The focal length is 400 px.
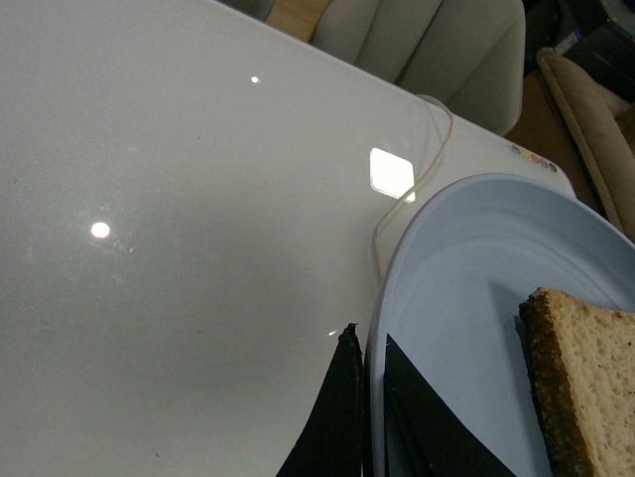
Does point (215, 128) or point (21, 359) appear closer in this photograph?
point (21, 359)

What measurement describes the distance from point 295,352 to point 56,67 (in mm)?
379

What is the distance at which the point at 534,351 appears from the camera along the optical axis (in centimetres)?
14.2

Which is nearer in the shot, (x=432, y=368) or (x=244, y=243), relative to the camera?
(x=432, y=368)

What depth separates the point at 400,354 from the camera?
0.09m

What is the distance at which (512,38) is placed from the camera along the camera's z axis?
78.4cm

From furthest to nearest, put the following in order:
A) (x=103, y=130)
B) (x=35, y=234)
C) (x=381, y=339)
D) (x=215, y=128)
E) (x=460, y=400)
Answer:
1. (x=215, y=128)
2. (x=103, y=130)
3. (x=35, y=234)
4. (x=460, y=400)
5. (x=381, y=339)

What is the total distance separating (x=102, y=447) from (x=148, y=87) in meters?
0.36

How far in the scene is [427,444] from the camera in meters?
0.06

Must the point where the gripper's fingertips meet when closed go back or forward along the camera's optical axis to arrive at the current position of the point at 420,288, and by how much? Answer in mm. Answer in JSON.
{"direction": "forward", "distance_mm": 31}

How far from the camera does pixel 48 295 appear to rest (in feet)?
0.99

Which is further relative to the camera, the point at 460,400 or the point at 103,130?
the point at 103,130

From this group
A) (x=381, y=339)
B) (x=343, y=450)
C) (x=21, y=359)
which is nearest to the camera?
(x=343, y=450)

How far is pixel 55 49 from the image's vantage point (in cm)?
41.4

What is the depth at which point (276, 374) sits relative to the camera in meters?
0.36

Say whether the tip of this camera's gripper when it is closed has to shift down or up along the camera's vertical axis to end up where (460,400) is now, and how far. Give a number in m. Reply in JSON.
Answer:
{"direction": "down", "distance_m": 0.027}

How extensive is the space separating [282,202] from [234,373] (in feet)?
0.65

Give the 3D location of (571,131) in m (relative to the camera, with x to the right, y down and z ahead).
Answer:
(0.835, -0.369, 1.292)

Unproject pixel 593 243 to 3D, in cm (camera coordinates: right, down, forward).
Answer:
(12.2, 0.0, 17.3)

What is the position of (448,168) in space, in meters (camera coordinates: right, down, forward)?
(0.215, -0.123, 0.647)

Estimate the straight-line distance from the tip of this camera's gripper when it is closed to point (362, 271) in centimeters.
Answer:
36.2

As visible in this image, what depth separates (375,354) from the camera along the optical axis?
0.08m

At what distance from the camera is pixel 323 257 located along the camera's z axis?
1.459ft

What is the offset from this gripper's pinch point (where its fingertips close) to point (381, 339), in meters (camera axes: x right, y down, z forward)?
(0.005, 0.000, -0.014)

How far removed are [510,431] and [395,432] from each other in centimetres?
7.2

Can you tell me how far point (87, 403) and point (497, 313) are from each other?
0.28m

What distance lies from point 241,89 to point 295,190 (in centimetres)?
15.9
